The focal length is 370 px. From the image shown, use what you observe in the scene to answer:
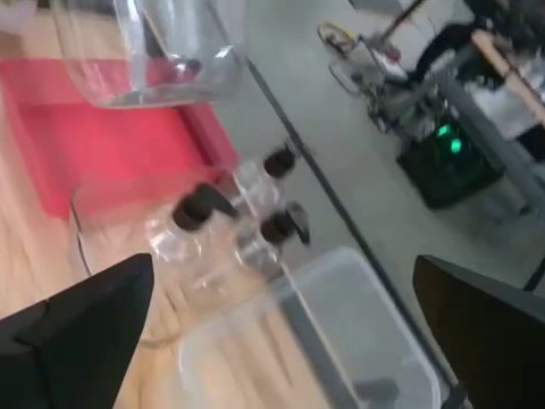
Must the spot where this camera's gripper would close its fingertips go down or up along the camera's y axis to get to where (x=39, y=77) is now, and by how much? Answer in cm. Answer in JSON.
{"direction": "up", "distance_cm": 17.5}

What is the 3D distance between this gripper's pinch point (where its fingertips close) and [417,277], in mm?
39

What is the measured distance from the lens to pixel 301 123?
96.40 inches

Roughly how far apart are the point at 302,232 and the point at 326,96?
103.44 inches

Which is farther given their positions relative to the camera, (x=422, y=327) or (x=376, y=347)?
(x=422, y=327)

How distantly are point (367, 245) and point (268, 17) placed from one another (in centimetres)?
200.0

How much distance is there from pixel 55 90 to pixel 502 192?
3.418 m

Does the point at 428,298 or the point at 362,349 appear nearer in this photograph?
the point at 428,298

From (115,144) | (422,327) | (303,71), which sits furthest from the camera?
(303,71)

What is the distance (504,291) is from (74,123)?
0.527 meters

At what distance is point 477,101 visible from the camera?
109.56 inches

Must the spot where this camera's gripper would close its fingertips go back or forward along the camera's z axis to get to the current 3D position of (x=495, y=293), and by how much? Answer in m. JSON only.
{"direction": "back", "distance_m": 0.028}

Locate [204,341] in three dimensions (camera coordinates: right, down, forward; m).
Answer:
(-0.082, 0.165, 0.438)

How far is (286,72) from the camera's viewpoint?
8.773 feet

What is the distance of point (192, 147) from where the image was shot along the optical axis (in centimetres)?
58.2

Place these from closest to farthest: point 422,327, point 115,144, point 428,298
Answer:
point 428,298 < point 115,144 < point 422,327

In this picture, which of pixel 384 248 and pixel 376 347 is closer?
pixel 376 347

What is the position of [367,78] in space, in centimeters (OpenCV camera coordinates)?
(84.4, -112.4, 335.6)

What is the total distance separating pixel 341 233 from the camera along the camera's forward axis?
2.104 meters

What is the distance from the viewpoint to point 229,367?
0.439 metres

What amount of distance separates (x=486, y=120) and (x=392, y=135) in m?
0.667

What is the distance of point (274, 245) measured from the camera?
36.3 cm

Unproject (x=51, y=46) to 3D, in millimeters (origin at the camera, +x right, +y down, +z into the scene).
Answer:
(-329, -236, 525)

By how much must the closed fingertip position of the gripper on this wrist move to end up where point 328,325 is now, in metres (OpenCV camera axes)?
(0.073, 0.148, 0.403)

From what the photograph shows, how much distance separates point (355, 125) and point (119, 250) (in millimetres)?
2609

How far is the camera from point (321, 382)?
0.502m

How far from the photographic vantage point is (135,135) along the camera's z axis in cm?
52.9
